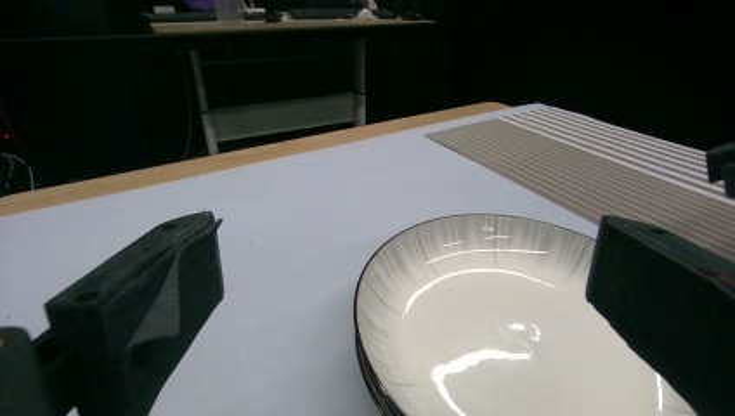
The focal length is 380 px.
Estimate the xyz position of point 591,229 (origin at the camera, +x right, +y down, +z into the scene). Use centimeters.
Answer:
(20.5, 1.9, 34.3)

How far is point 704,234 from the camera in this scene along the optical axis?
336 millimetres

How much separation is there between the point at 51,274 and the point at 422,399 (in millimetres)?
284

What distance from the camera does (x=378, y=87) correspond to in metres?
1.94

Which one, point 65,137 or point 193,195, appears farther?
point 65,137

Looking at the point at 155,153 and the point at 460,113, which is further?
the point at 155,153

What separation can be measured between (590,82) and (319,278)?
0.99 metres

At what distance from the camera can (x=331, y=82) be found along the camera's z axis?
1820 mm

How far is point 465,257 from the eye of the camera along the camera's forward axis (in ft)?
0.89

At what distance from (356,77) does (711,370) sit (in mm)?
1892

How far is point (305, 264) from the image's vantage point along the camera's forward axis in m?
0.30

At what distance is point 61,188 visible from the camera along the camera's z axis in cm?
42.3

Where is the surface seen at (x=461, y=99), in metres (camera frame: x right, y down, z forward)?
(0.381, -0.442, 1.525)

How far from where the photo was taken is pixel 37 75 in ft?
4.37

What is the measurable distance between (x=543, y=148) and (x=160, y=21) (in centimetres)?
122.7

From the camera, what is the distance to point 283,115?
1.77 meters

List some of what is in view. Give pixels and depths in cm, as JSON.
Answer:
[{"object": "plates", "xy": [510, 319], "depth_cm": 23.9}]
